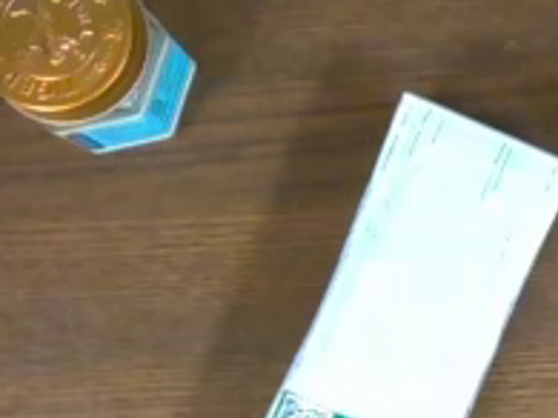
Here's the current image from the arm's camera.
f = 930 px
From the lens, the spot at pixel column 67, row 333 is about 0.290 m away.
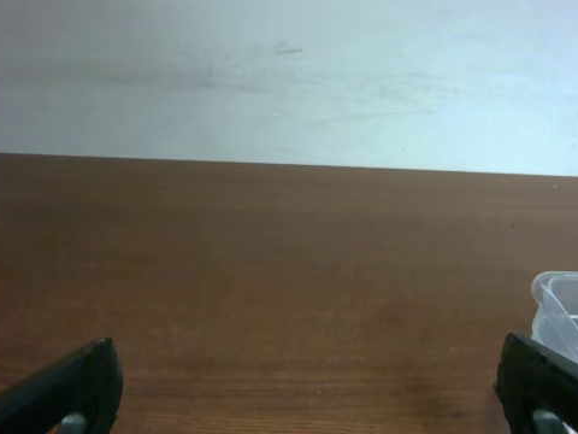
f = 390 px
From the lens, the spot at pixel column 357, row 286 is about 0.377 m away.
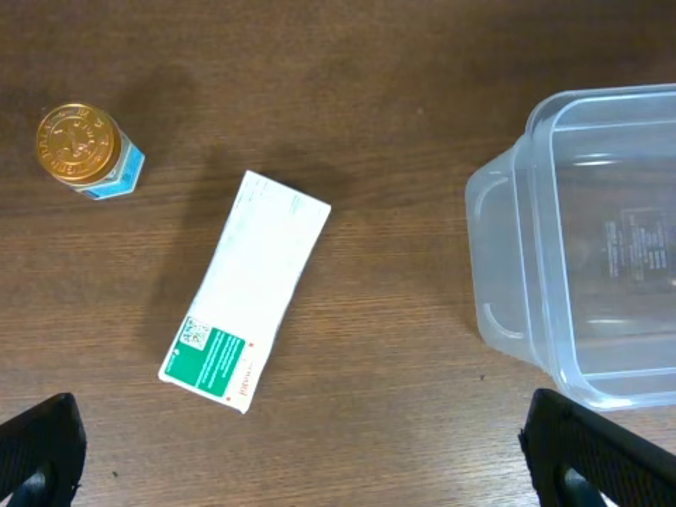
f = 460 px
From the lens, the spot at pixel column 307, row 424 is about 0.269 m away.
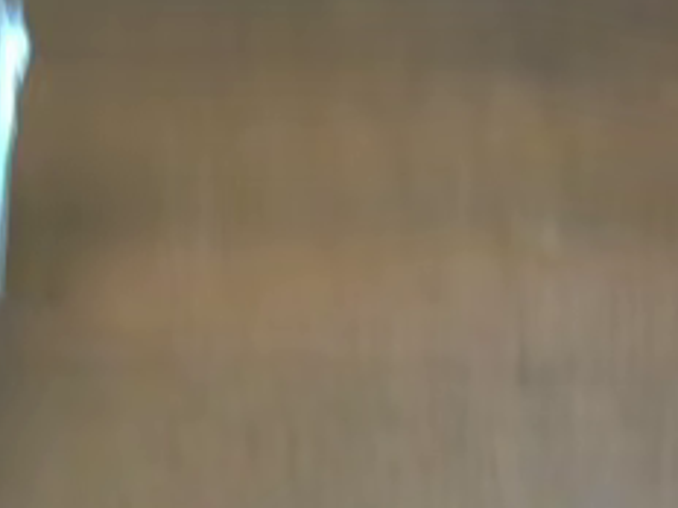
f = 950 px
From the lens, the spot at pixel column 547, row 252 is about 0.309 m away.
